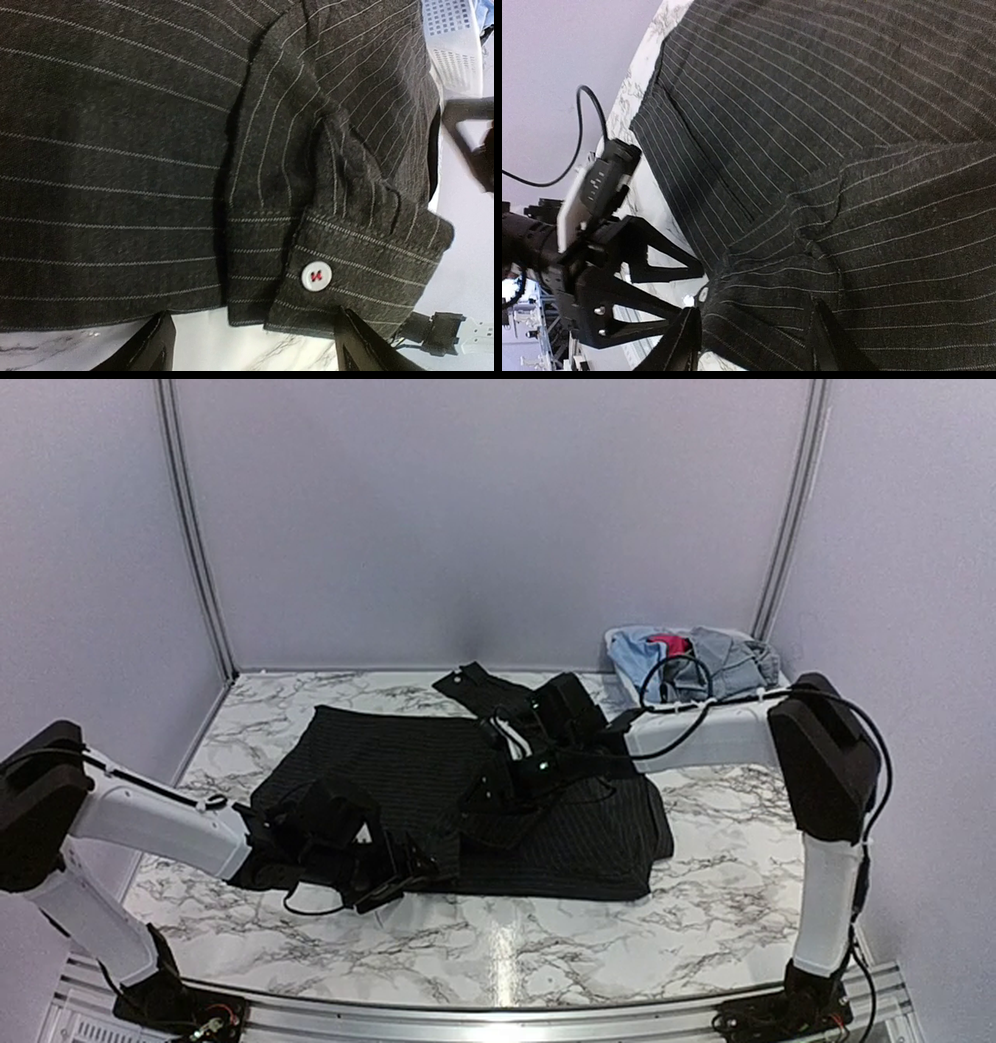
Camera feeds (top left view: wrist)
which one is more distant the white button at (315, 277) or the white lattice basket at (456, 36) The white lattice basket.
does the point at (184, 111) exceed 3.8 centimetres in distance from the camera Yes.
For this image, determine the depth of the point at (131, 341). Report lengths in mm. 67 millimetres.
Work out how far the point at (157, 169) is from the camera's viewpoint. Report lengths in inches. 3.2 inches.
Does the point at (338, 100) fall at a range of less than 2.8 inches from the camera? No.
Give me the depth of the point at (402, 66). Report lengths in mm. 167 millimetres.
